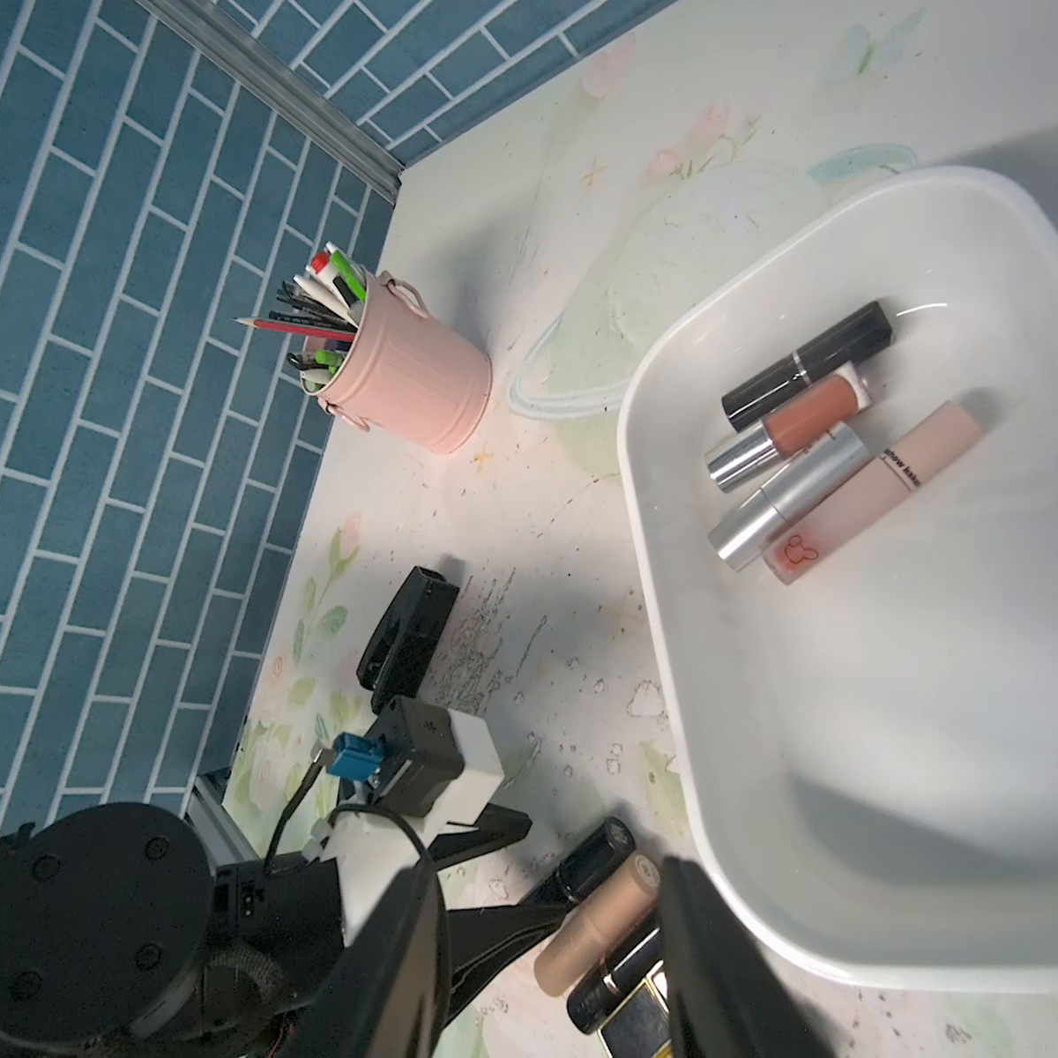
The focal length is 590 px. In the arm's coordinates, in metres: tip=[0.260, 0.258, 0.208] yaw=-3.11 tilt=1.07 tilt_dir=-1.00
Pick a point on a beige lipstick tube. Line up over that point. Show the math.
Beige lipstick tube: at (949, 431)
Going straight down, the gripper lands at: (886, 848)
Offset right in the picture ≈ 0.055 m
Offset up in the picture ≈ 0.147 m
Picture right, in the arm's axes = (cos(yaw), sin(yaw)) = (cos(-3.11), sin(-3.11)) = (-1.000, -0.032)
Picture up, in the arm's axes = (-sin(yaw), cos(yaw)) = (0.032, -1.000)
Move = offset right × picture right + offset up × picture up = 0.055 × (-1.000, -0.032) + 0.147 × (0.032, -1.000) = (-0.050, -0.149) m
New position = tip + move = (0.260, 0.258) + (-0.050, -0.149) = (0.210, 0.109) m
Length of the move = √((-0.050)² + (-0.149)²) = 0.157 m
Already lined up (within 0.02 m)? 0.157 ≥ 0.02, so no
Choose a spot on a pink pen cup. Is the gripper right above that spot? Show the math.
Pink pen cup: at (413, 380)
Going straight down, the gripper lands at: (886, 848)
Offset right in the picture ≈ -0.240 m
Offset up in the picture ≈ 0.286 m
Picture right, in the arm's axes = (cos(yaw), sin(yaw)) = (cos(-3.11), sin(-3.11)) = (-1.000, -0.032)
Picture up, in the arm's axes = (-sin(yaw), cos(yaw)) = (0.032, -1.000)
Move = offset right × picture right + offset up × picture up = -0.240 × (-1.000, -0.032) + 0.286 × (0.032, -1.000) = (0.249, -0.278) m
New position = tip + move = (0.260, 0.258) + (0.249, -0.278) = (0.509, -0.020) m
Length of the move = √(0.249² + (-0.278)²) = 0.373 m
Lined up (within 0.02 m)? 0.373 ≥ 0.02, so no
